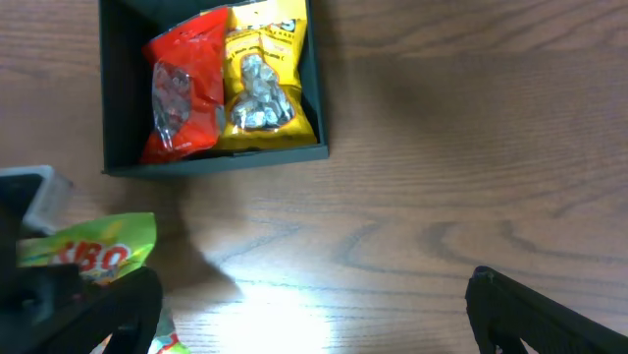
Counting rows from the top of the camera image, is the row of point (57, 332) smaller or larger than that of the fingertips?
The row number is larger for point (57, 332).
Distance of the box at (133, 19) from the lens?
It's 34 centimeters away.
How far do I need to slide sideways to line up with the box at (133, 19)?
Should be 19 centimeters left.
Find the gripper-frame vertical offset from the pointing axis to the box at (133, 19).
8 centimeters up.
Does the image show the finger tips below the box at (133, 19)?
Yes.
